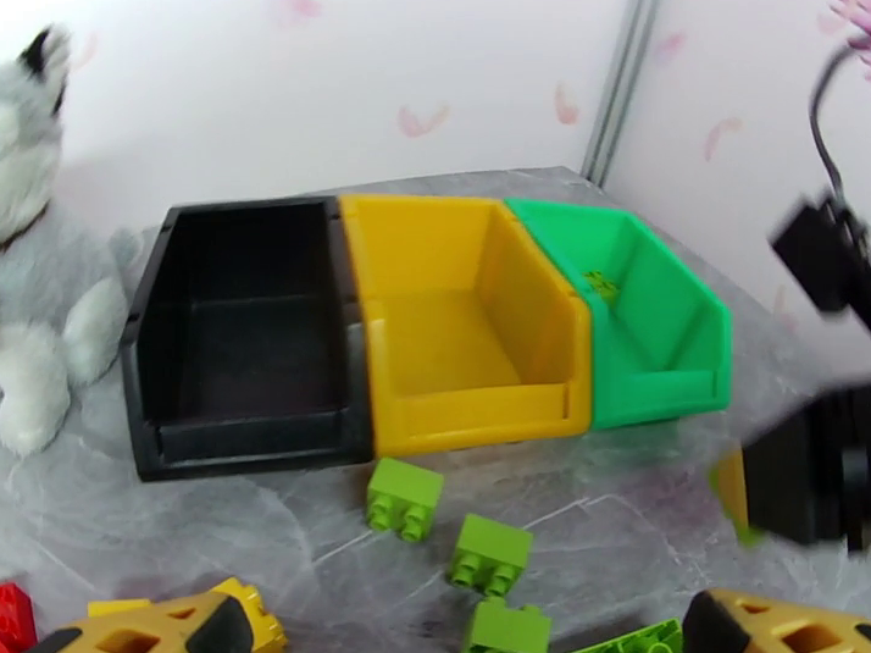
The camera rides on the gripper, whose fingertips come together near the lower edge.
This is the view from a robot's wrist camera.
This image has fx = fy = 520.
For the jaws to reach the grey husky plush, they need to travel 23.6 cm left, 2.1 cm up and 15.6 cm forward.
Moving straight along its axis, the tool tip reaches the level of the black bin located at (245, 371) after 20.8 cm.
To be in line with the green bin located at (661, 327), the fingertips should slide 14.6 cm right.
The gap from the gripper tips to the yellow bin located at (476, 327) is around 29.3 cm.
The camera sees the green bin located at (661, 327) at a depth of 37.1 cm.
